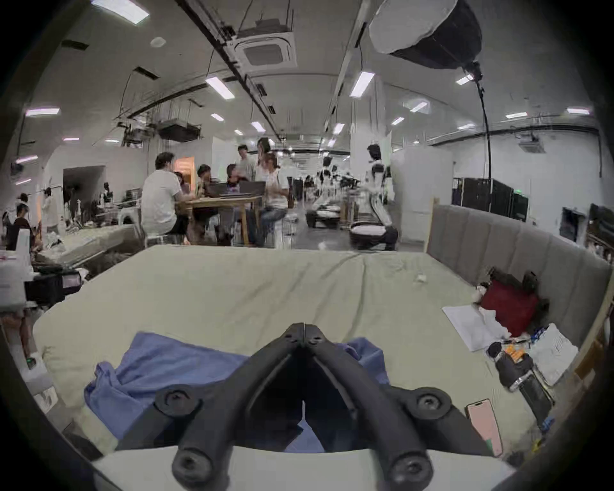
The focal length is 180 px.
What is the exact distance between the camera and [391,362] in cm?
33.1

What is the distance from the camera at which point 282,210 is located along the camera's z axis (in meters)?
2.340

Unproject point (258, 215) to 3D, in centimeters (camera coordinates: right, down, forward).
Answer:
(-65.0, -39.7, 234.7)

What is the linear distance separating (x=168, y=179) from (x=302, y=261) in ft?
5.325

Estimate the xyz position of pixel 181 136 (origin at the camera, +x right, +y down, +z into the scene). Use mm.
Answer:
(-4660, -4054, 4872)

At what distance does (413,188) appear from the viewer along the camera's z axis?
260.3 centimetres

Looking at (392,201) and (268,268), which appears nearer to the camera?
(268,268)

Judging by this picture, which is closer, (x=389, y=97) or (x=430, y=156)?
(x=430, y=156)

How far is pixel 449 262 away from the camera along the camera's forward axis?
31.58 inches

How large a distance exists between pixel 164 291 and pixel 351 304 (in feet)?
2.308

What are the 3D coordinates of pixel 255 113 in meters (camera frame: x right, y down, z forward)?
(-2.081, -5.291, 5.854)

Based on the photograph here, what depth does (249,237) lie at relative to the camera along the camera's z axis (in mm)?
2295

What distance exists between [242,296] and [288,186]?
195.2 cm

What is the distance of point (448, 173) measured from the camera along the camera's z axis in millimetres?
2363

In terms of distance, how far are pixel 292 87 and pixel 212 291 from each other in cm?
741.1

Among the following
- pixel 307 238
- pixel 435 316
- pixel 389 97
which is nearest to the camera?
pixel 435 316

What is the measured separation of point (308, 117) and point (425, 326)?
344.69 inches

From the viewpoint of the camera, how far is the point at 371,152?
225.4 cm

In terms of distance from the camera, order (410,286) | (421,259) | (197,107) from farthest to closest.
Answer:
1. (197,107)
2. (421,259)
3. (410,286)

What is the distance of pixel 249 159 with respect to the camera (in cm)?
301.9

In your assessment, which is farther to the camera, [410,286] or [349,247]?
[349,247]

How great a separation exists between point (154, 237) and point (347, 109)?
7.271 meters

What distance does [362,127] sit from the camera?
4888mm
